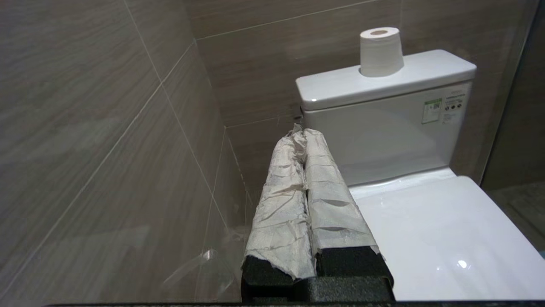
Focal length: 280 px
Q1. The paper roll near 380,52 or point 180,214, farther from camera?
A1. the paper roll near 380,52

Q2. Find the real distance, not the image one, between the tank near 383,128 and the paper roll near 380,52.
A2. 18.9 cm

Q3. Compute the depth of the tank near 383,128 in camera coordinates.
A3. 71.6 cm

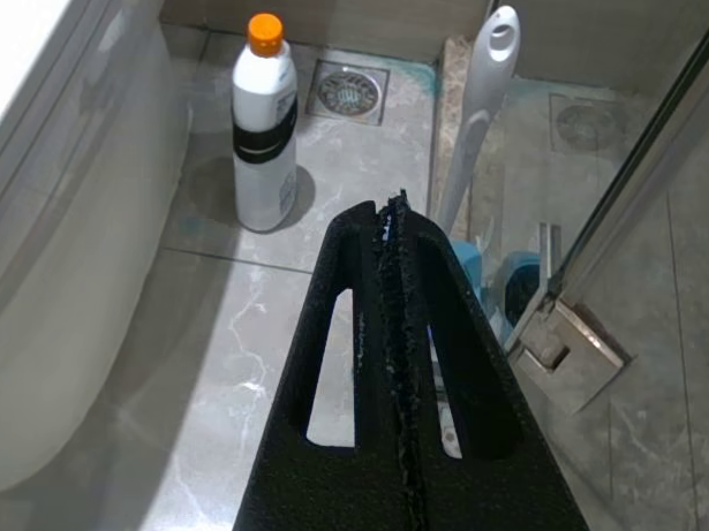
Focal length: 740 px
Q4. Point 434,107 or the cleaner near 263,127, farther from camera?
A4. point 434,107

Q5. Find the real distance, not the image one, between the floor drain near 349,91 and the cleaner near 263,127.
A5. 29.2 cm

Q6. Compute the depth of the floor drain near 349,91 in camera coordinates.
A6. 96.2 cm

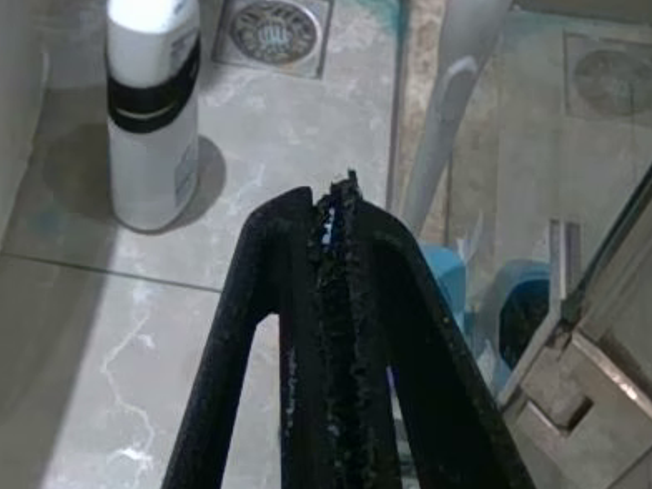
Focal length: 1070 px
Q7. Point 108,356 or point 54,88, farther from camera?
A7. point 54,88

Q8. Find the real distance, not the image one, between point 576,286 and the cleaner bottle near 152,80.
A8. 35.4 cm

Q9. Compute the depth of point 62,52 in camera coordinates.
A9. 91.8 cm

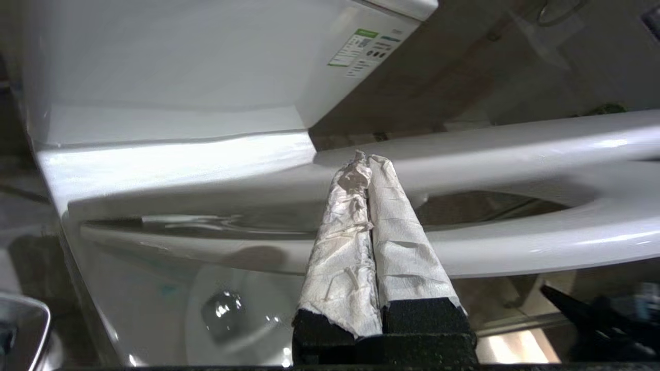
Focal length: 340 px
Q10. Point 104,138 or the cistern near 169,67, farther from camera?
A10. point 104,138

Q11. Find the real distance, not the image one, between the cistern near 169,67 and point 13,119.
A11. 51.6 cm

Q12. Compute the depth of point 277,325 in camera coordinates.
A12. 60.9 cm

